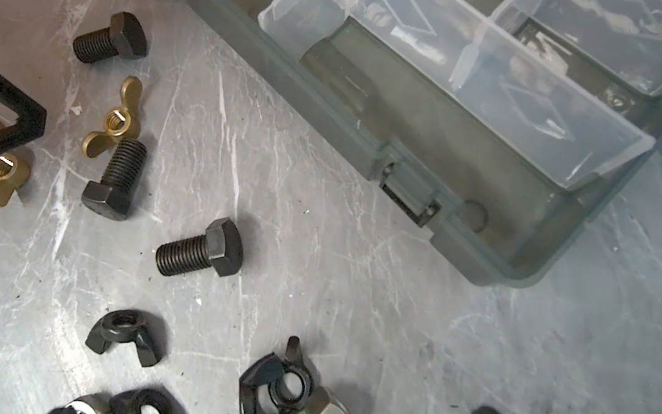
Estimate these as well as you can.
Between the surface at (606, 336) and the surface at (213, 42), the one lying at greater depth is the surface at (213, 42).
From the viewpoint of this photo, the surface at (286, 242) is 21cm away.
The camera sees the surface at (654, 301) at a depth of 21cm.
The actual distance between the surface at (213, 42) and the surface at (1, 164) is close to 14cm.
The surface at (209, 99) has a depth from the camera of 24cm.
Looking at the surface at (548, 71) and the surface at (1, 164), the one further back is the surface at (1, 164).
